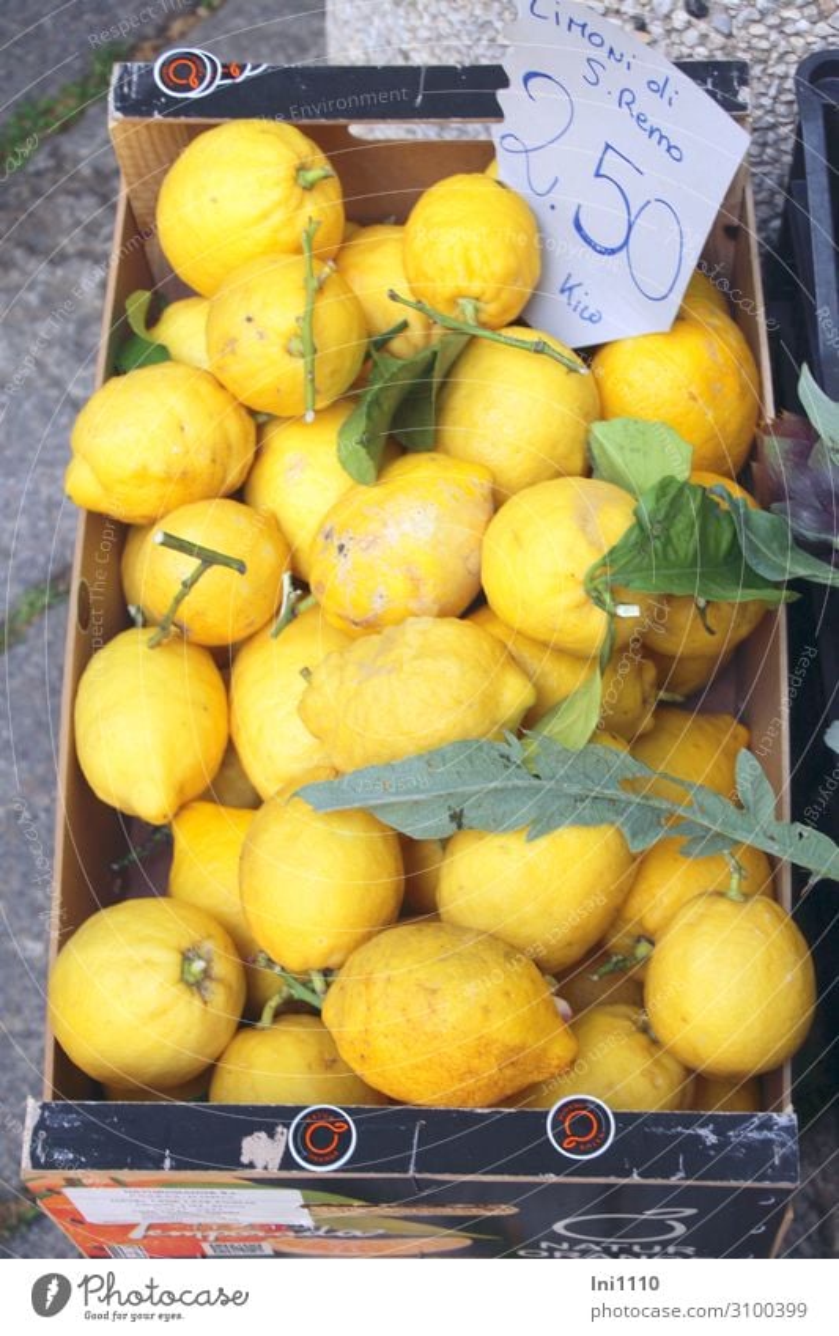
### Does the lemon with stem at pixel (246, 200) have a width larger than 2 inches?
Yes

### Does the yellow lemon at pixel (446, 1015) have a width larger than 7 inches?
No

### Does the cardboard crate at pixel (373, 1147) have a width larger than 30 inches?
No

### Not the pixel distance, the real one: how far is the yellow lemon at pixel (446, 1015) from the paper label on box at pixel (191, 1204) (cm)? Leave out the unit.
16.5

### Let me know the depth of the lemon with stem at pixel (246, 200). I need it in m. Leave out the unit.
1.187

